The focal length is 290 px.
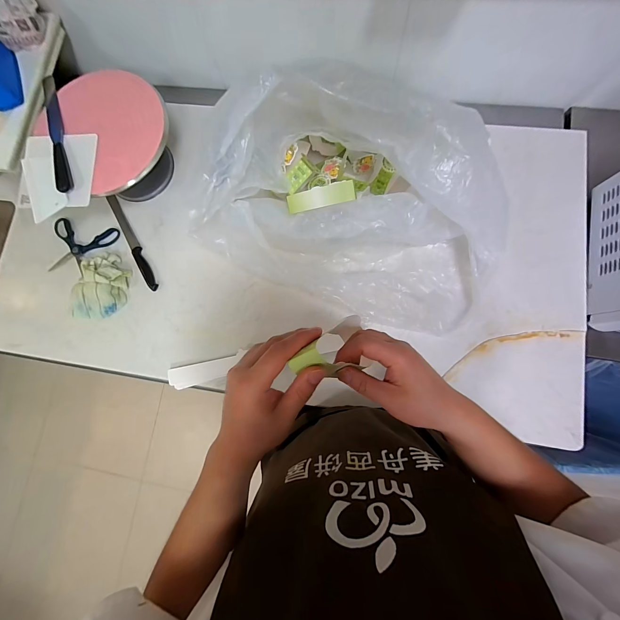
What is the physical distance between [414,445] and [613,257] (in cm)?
59.4

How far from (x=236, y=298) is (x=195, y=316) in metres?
0.108

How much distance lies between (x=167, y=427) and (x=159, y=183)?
4.187 feet

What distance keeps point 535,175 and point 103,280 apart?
1.042 m

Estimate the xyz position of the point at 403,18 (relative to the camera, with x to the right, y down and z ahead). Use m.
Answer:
(0.186, -0.583, 0.573)

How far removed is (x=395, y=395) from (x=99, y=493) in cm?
207.4

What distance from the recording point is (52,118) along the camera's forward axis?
2.034ft

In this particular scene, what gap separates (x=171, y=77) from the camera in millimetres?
790

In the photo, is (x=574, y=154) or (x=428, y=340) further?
(x=574, y=154)

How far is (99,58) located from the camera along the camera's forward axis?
756mm

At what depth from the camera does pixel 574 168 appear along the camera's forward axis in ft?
2.157

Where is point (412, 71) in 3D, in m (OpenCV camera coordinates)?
(0.239, -0.555, 0.665)

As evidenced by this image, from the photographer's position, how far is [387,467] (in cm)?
32.9

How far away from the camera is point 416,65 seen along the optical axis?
25.69 inches

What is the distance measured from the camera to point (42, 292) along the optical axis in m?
0.725

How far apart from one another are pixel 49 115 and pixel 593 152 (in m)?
1.357

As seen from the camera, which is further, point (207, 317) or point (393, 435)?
point (207, 317)

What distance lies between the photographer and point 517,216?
0.674 metres

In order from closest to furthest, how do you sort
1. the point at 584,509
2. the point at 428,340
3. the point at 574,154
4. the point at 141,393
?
the point at 584,509 → the point at 428,340 → the point at 574,154 → the point at 141,393

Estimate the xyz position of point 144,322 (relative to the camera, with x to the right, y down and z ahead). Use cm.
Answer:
(-39.7, 3.1, 68.6)

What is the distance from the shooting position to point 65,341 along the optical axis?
2.273 ft

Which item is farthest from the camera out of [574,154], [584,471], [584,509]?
[584,471]

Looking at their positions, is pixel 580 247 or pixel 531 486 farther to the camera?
pixel 580 247
